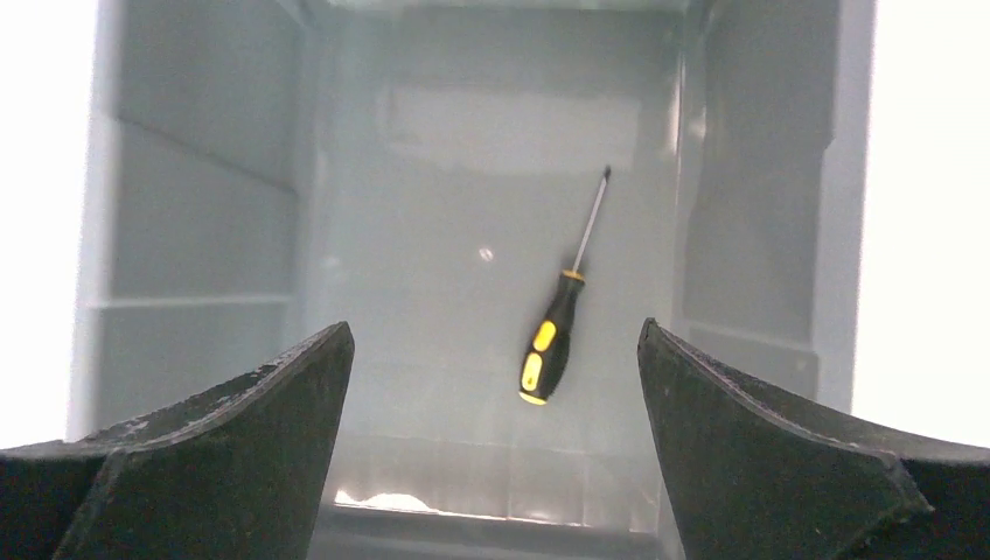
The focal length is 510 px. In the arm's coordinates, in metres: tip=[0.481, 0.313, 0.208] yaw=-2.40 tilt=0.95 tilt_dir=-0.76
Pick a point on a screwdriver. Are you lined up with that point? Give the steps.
Screwdriver: at (557, 321)
Going straight down, the gripper lands at: (520, 320)
Gap right in the image: about 0.024 m
Gap up in the image: about 0.000 m
Image right, in the arm's axes = (cos(yaw), sin(yaw)) = (cos(-2.40), sin(-2.40)) = (-0.737, -0.675)
Image up, in the arm's axes = (-sin(yaw), cos(yaw)) = (0.675, -0.737)
Move = gap right * image right + gap up * image up = 0.024 * (-0.737, -0.675) + 0.000 * (0.675, -0.737) = (-0.018, -0.016) m
New position = tip + move = (0.481, 0.313) + (-0.018, -0.016) = (0.463, 0.297) m
Distance to move = sqrt((-0.018)^2 + (-0.016)^2) = 0.024 m
Lined up (within 0.02 m)? 0.024 >= 0.02, so no
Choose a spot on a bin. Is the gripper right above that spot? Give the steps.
Bin: at (187, 232)
Going straight down, the gripper lands at: (520, 320)
Gap right in the image: about -0.151 m
Gap up in the image: about 0.043 m
Image right, in the arm's axes = (cos(yaw), sin(yaw)) = (cos(-2.40), sin(-2.40)) = (-0.737, -0.675)
Image up, in the arm's axes = (-sin(yaw), cos(yaw)) = (0.675, -0.737)
Move = gap right * image right + gap up * image up = -0.151 * (-0.737, -0.675) + 0.043 * (0.675, -0.737) = (0.140, 0.070) m
New position = tip + move = (0.481, 0.313) + (0.140, 0.070) = (0.621, 0.383) m
Distance to move = sqrt(0.140^2 + 0.070^2) = 0.157 m
Lined up (within 0.02 m)? 0.157 >= 0.02, so no
